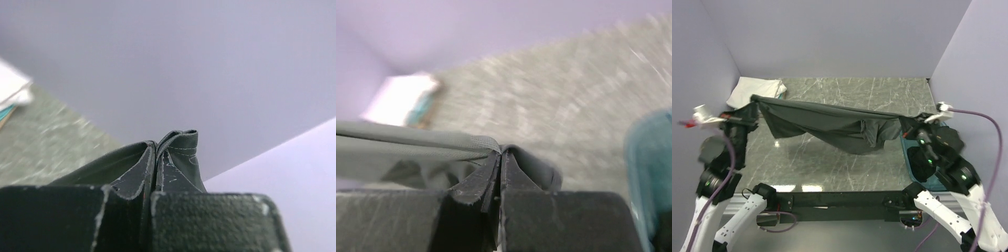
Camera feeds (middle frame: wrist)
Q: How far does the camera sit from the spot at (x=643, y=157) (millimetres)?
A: 392 mm.
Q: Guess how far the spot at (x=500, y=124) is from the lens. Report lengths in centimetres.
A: 63.4 cm.
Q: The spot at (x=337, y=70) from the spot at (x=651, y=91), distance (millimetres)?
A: 987 mm.
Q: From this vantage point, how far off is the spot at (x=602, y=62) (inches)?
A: 22.9 in.
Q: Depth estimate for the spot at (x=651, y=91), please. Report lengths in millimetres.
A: 480 mm.
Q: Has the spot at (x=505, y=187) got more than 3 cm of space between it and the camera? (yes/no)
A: Yes.
